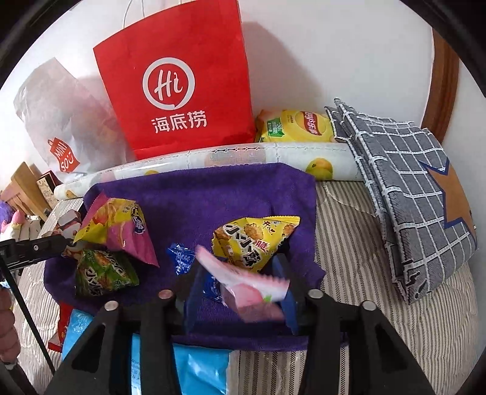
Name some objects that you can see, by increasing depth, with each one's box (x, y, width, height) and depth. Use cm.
1. blue candy wrapper: [167, 243, 56, 60]; 14.1 cm
2. green snack bag: [76, 249, 63, 47]; 14.6 cm
3. yellow chip bag: [212, 216, 88, 56]; 15.1 cm
4. pink and yellow snack bag: [74, 192, 85, 75]; 16.5 cm
5. rolled white plastic sheet: [54, 143, 308, 57]; 23.5 cm
6. purple towel: [44, 163, 280, 188]; 24.7 cm
7. yellow snack bag: [255, 110, 81, 33]; 29.1 cm

